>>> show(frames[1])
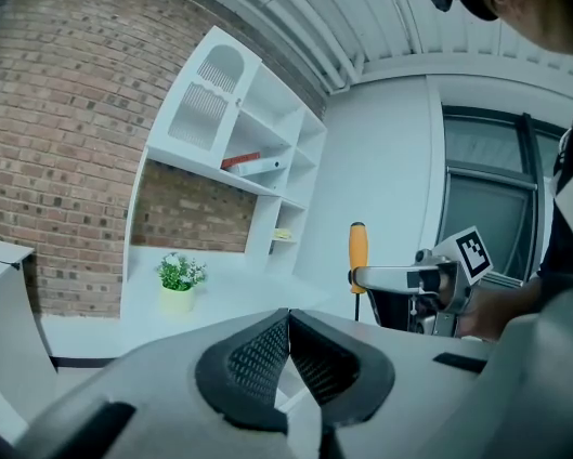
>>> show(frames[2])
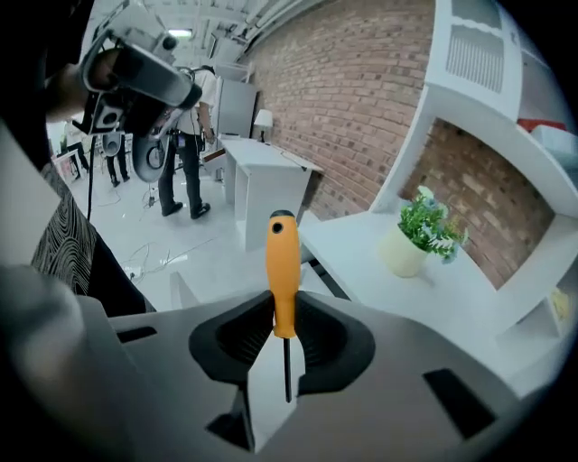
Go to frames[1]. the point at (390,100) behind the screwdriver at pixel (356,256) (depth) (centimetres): 91
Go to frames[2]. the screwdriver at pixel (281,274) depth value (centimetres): 10
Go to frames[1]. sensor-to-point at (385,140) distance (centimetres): 113
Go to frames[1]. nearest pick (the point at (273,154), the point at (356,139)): point at (273,154)
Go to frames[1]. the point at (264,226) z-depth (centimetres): 102
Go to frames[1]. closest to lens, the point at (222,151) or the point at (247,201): point at (222,151)
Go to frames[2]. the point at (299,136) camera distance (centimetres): 112
